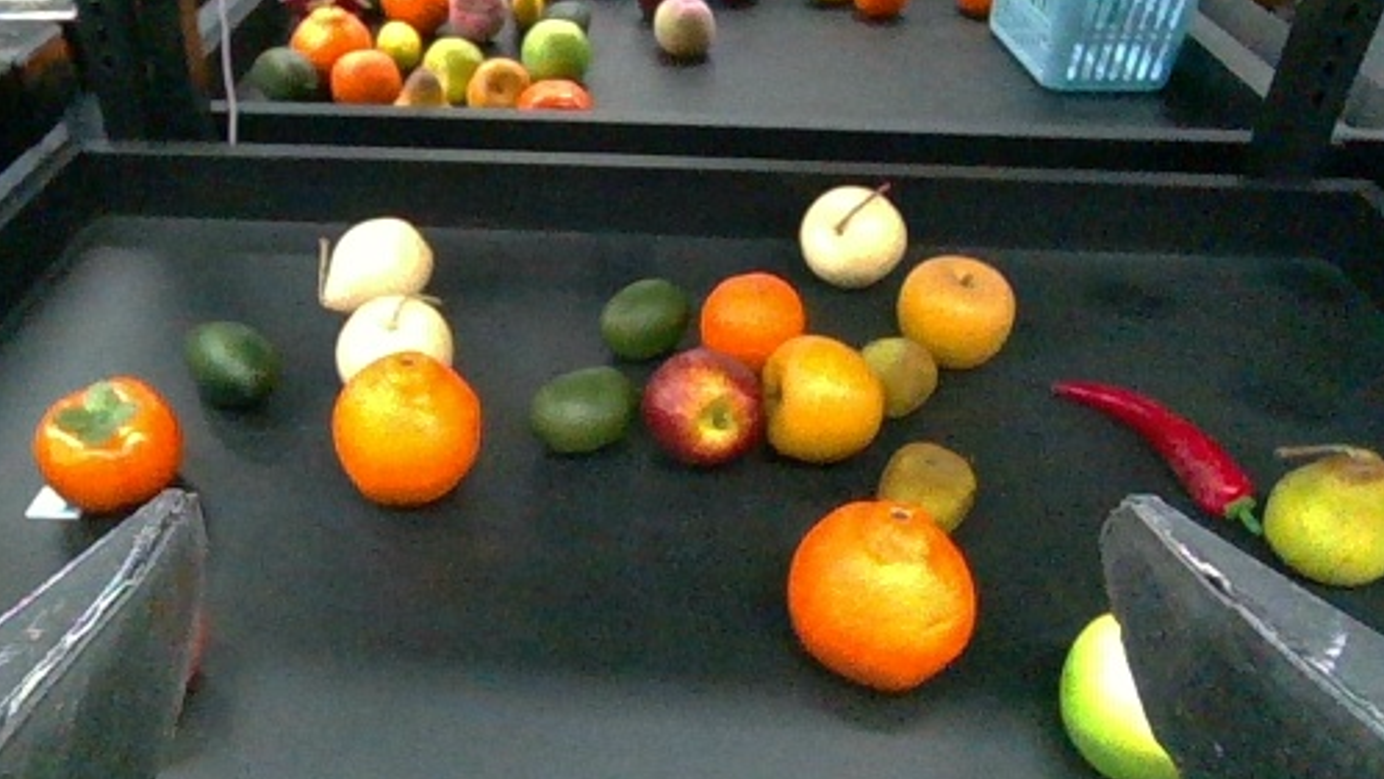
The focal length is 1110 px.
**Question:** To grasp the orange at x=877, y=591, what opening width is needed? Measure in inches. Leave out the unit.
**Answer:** 3.9

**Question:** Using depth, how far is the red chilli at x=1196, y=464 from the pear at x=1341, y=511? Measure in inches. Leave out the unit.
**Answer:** 3.7

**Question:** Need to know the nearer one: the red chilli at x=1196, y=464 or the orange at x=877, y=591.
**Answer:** orange

